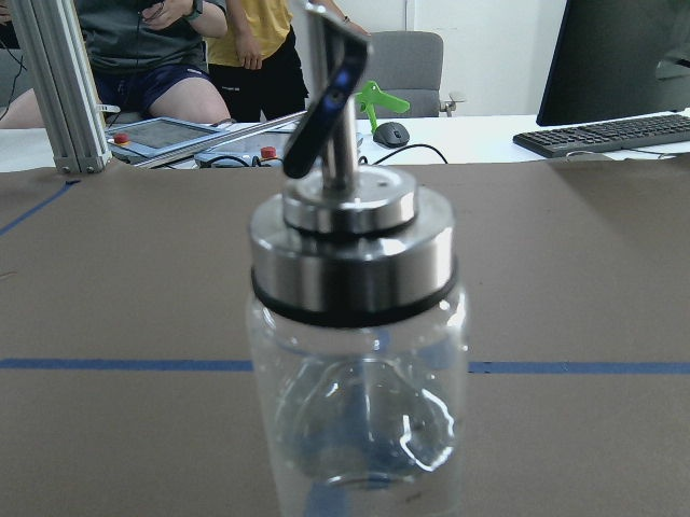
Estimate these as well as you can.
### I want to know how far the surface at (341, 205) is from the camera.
The depth is 109 mm.

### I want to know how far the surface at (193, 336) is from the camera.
The depth is 353 mm.

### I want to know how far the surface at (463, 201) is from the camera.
The depth is 550 mm.

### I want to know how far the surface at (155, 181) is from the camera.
The depth is 640 mm.

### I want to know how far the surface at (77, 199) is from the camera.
The depth is 596 mm.

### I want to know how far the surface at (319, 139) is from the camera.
The depth is 108 mm.

